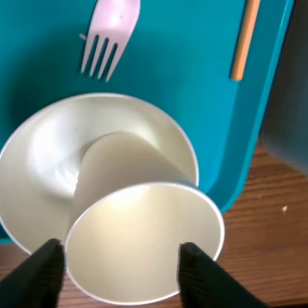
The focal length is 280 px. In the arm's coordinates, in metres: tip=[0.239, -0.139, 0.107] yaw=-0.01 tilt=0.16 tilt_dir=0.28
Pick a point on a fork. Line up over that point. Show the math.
Fork: at (111, 25)
Where the gripper would land: (97, 139)
Error right in the image ~ 0.009 m
Error up in the image ~ 0.073 m
Image right, in the arm's axes = (cos(yaw), sin(yaw)) = (cos(-0.01), sin(-0.01)) = (1.000, -0.010)
Image up, in the arm's axes = (-sin(yaw), cos(yaw)) = (0.010, 1.000)
Move = error right * image right + error up * image up = 0.009 * (1.000, -0.010) + 0.073 * (0.010, 1.000) = (0.010, 0.073) m
Goal = tip + move = (0.239, -0.139) + (0.010, 0.073) = (0.249, -0.066) m
Length of the move = sqrt(0.010**2 + 0.073**2) = 0.074 m
Already lined up (within 0.02 m)? 0.074 >= 0.02, so no
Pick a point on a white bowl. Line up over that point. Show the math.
White bowl: at (36, 162)
Where the gripper would land: (97, 139)
Error right in the image ~ -0.041 m
Error up in the image ~ -0.006 m
Image right, in the arm's axes = (cos(yaw), sin(yaw)) = (cos(-0.01), sin(-0.01)) = (1.000, -0.010)
Image up, in the arm's axes = (-sin(yaw), cos(yaw)) = (0.010, 1.000)
Move = error right * image right + error up * image up = -0.041 * (1.000, -0.010) + (-0.006) * (0.010, 1.000) = (-0.041, -0.006) m
Goal = tip + move = (0.239, -0.139) + (-0.041, -0.006) = (0.198, -0.145) m
Length of the move = sqrt((-0.041)**2 + (-0.006)**2) = 0.041 m
Already lined up (within 0.02 m)? 0.041 >= 0.02, so no
